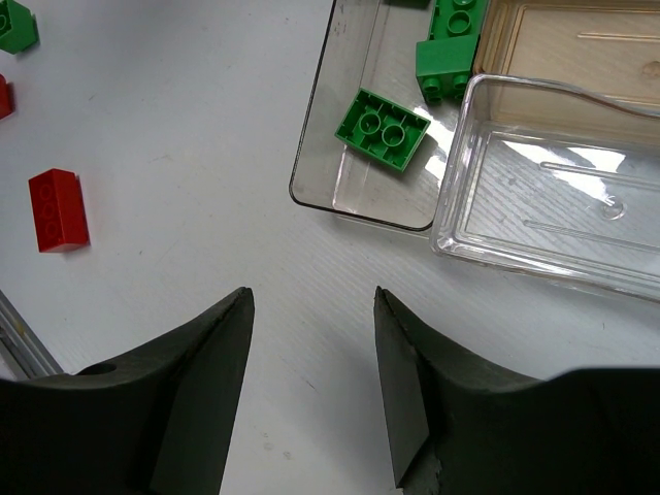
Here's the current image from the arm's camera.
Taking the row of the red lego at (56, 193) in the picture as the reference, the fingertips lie below it.
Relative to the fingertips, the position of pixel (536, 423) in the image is lower.
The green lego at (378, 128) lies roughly 12.6 cm from the fingertips.
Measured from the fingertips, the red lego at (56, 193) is 28.5 cm away.
